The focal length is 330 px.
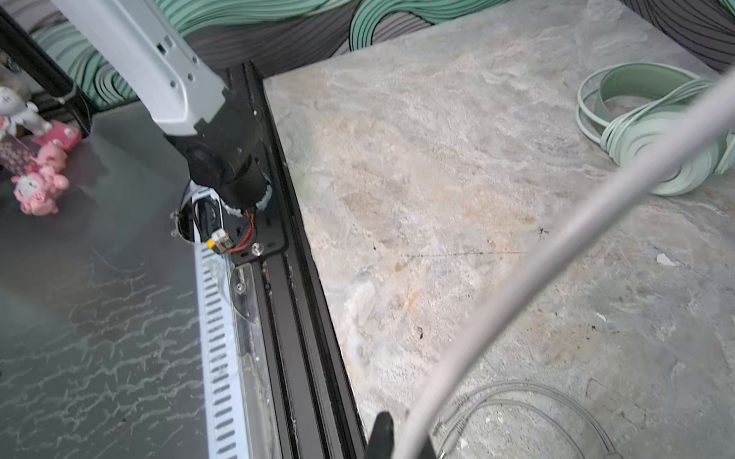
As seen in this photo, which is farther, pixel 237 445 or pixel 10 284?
pixel 10 284

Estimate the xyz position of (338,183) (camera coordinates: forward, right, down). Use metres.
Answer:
(0.502, -0.040, -0.062)

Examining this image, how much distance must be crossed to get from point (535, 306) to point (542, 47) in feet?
1.562

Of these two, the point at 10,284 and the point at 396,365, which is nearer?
the point at 396,365

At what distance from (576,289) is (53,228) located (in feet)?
2.341

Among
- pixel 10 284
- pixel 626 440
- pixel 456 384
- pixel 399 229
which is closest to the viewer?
pixel 456 384

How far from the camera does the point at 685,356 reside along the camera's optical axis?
320 millimetres

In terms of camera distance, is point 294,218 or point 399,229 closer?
point 399,229

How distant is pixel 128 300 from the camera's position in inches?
17.62

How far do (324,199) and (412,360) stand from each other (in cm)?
24.3

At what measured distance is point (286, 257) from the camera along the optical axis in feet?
1.492

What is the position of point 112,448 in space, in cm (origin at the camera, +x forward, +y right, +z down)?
(36.4, -26.0, 21.1)

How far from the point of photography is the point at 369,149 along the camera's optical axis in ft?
1.729

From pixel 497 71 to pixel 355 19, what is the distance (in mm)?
297

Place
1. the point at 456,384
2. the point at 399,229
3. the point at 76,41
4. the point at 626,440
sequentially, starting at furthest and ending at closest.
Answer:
the point at 76,41 > the point at 399,229 > the point at 626,440 > the point at 456,384

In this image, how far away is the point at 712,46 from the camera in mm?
525

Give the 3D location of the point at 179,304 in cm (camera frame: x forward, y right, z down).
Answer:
(43.4, -23.0, 8.8)

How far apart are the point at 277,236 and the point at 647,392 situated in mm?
450

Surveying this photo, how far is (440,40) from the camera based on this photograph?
644 mm

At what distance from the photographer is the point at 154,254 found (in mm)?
477

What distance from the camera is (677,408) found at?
11.78 inches

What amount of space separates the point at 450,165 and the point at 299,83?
325 millimetres

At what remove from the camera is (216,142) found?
14.59 inches
